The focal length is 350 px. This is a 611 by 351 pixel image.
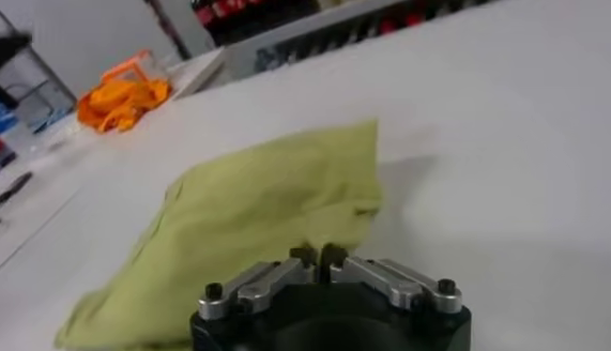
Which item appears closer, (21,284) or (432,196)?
(432,196)

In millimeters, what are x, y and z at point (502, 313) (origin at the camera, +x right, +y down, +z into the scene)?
(105, 73, 184)

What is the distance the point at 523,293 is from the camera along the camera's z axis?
186 mm

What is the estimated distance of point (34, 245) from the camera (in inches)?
20.04

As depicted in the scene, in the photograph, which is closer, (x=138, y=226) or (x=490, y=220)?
(x=490, y=220)

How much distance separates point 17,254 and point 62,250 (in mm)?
127

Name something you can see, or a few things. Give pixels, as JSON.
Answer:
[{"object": "cloth", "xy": [251, 220]}]

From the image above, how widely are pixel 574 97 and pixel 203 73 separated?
789mm

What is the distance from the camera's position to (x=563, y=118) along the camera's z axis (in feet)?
0.86

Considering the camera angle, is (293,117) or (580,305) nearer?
(580,305)

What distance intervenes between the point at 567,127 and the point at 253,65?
129.0 cm

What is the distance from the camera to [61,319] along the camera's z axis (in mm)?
345

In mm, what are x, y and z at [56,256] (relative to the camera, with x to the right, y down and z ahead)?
(-322, 104, 453)

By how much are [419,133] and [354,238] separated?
0.13 metres

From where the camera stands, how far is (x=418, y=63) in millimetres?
415

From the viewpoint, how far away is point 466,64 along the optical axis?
37.0cm

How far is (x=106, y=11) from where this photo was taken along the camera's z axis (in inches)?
78.35

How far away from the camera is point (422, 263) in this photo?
225 mm
